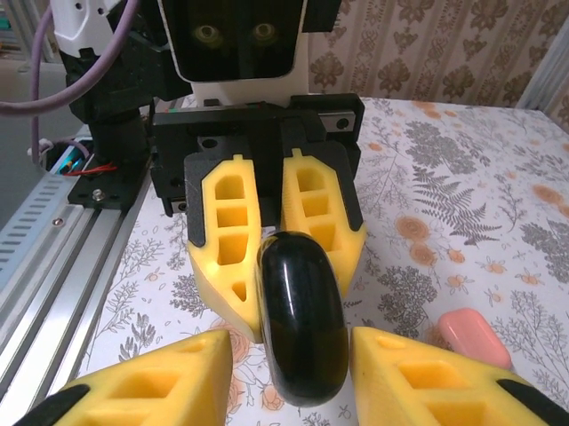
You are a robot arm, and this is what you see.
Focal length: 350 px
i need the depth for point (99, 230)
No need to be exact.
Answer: around 372 mm
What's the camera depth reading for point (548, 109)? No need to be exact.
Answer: around 736 mm
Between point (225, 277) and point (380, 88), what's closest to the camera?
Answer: point (225, 277)
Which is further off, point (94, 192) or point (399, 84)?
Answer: point (399, 84)
